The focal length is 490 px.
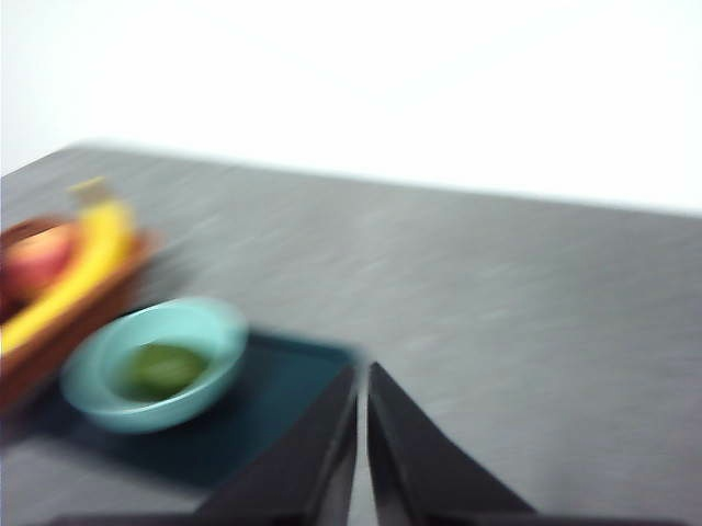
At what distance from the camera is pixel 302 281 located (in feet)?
1.850

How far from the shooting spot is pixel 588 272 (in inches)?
21.83

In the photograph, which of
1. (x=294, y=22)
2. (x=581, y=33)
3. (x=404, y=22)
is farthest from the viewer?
(x=294, y=22)

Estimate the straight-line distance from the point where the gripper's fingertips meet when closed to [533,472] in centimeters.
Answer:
30.1

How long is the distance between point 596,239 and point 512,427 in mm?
311

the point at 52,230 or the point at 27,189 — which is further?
the point at 27,189

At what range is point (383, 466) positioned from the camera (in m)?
0.095

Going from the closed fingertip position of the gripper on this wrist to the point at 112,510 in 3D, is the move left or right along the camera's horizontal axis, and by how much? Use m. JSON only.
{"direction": "left", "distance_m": 0.178}

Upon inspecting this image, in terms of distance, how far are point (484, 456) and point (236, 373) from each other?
0.739 feet

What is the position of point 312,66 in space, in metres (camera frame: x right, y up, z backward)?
(-0.068, 0.278, -0.706)

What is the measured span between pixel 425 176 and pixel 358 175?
0.346 ft

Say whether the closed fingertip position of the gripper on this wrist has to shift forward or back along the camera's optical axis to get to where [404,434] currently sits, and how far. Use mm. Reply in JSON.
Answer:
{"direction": "back", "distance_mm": 37}

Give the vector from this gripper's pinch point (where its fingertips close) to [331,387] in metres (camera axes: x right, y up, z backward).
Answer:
(-0.007, 0.002, 0.015)

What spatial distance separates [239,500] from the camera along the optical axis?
0.226ft

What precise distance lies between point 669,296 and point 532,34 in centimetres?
33.7

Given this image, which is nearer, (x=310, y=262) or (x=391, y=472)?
(x=391, y=472)

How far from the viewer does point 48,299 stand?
18.58 inches

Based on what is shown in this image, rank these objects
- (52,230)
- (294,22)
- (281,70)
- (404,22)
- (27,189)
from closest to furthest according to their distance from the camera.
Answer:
(52,230) < (404,22) < (294,22) < (281,70) < (27,189)

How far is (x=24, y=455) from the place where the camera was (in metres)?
0.395

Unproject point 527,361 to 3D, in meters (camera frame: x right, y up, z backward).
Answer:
(0.153, -0.091, -0.454)

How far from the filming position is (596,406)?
0.411 metres

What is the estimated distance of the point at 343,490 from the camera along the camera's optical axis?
0.318ft

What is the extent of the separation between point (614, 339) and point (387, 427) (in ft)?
1.480

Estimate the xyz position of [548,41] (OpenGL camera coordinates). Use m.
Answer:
(0.225, 0.262, -0.590)

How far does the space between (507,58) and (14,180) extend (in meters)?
0.782

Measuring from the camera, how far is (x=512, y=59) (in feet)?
2.014

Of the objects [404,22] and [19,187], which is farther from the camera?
[19,187]
